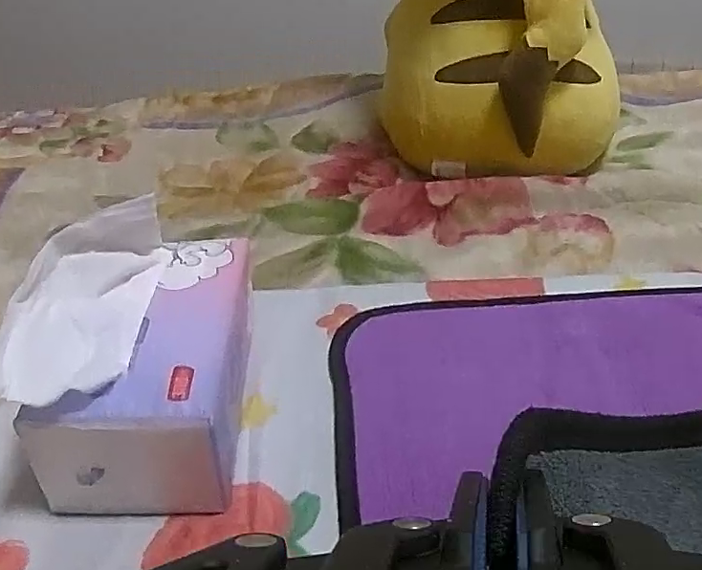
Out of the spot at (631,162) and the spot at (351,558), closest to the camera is the spot at (351,558).
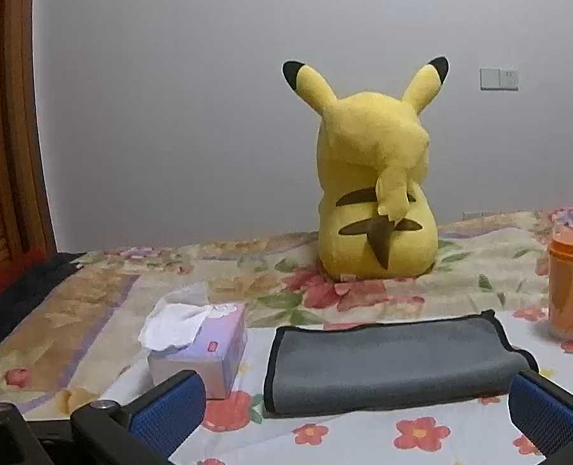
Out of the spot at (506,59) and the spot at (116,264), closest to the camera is the spot at (116,264).
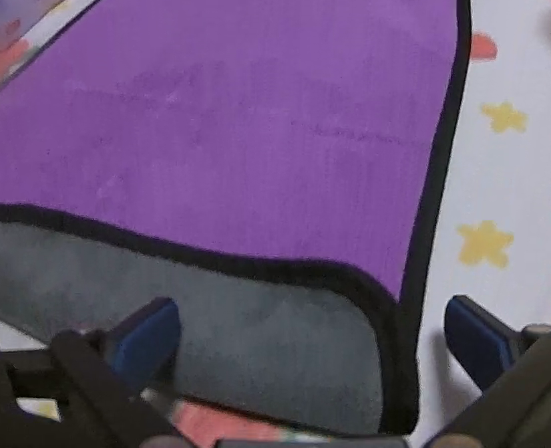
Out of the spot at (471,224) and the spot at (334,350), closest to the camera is the spot at (334,350).
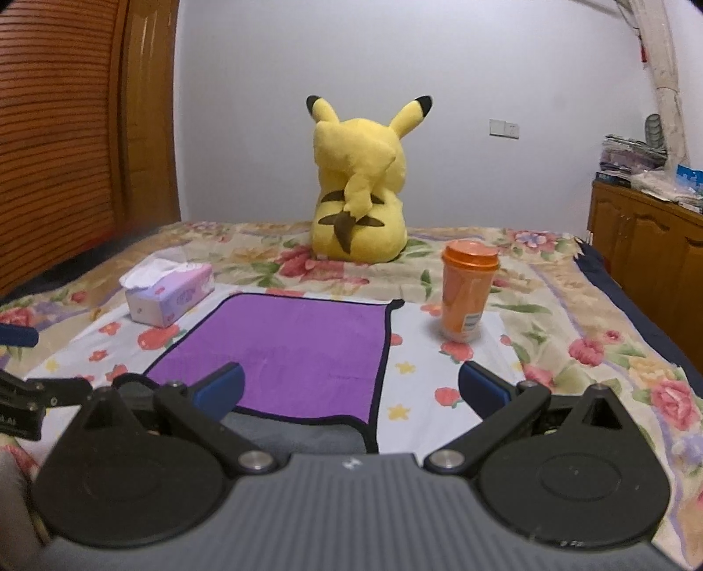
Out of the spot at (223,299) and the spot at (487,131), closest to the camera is the spot at (223,299).
